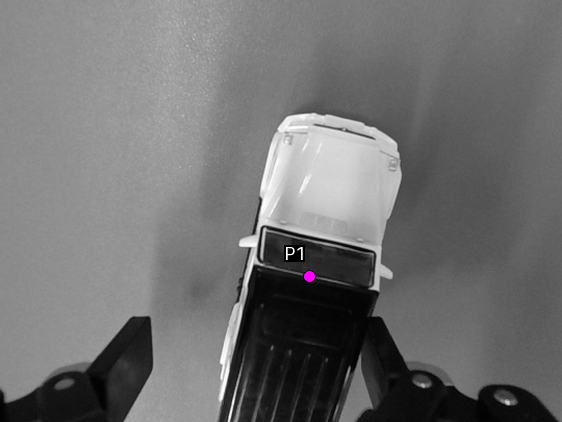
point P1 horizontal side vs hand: right
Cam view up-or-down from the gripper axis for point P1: up
